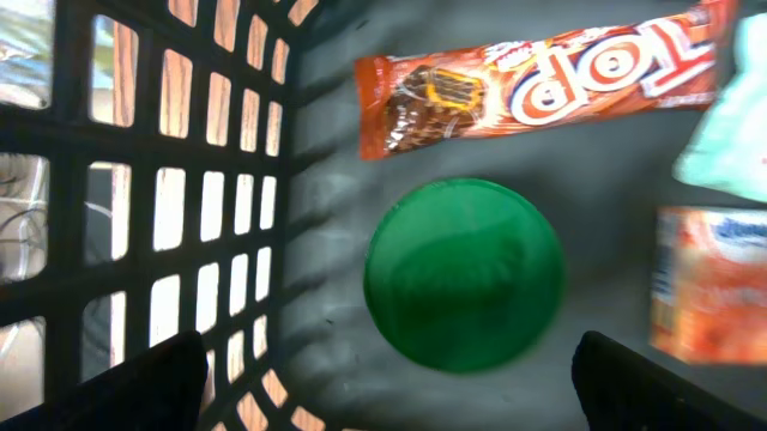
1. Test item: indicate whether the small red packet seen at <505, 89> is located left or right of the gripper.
right
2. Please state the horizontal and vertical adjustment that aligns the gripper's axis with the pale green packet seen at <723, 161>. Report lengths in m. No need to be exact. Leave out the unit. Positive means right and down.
[0.16, -0.01]
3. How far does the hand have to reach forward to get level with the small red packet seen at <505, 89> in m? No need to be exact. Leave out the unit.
0.13
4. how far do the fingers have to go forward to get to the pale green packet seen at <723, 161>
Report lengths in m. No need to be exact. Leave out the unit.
0.11
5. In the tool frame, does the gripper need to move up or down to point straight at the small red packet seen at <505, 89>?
up
